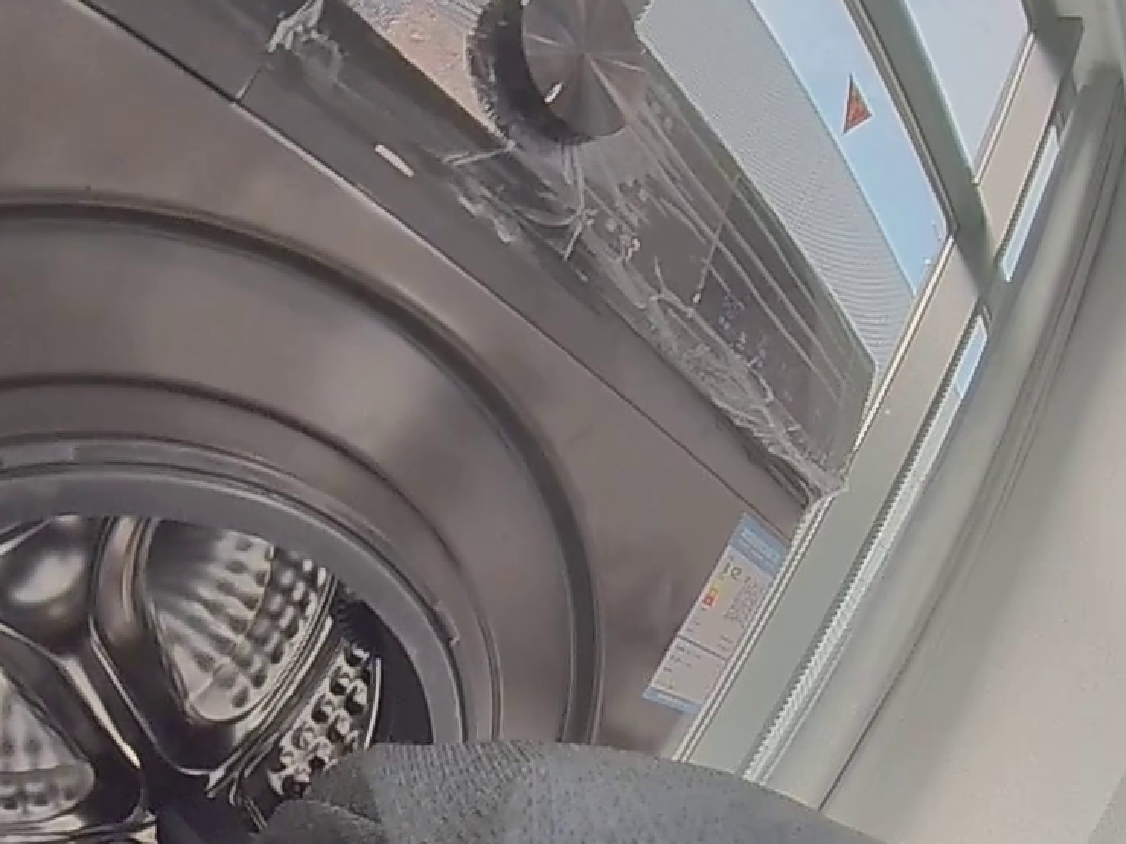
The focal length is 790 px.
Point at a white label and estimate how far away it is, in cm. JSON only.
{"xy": [722, 614], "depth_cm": 41.7}
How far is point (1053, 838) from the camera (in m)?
1.865
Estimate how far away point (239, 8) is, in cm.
18.3
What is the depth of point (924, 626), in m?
2.151
